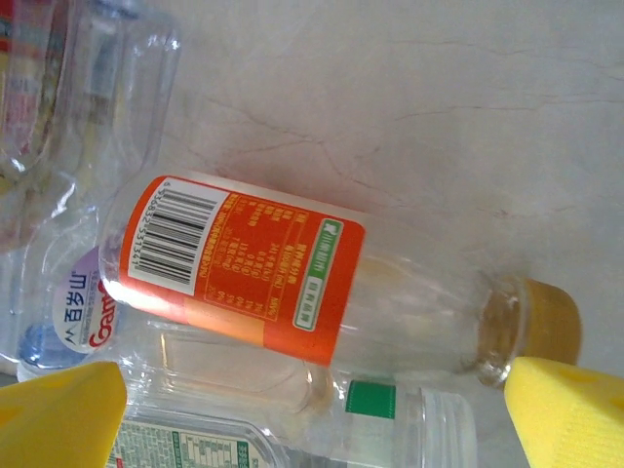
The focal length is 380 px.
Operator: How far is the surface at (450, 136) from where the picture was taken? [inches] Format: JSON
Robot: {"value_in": 5.8}
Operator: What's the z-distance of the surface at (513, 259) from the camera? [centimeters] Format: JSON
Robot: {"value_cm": 15.2}
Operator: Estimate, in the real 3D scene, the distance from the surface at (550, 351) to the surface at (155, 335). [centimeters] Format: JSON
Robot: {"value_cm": 18.3}
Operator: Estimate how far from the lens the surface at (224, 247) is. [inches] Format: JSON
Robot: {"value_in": 4.7}
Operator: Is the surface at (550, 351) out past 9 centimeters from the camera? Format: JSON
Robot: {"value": true}
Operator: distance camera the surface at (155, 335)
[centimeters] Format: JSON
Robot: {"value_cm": 20.8}
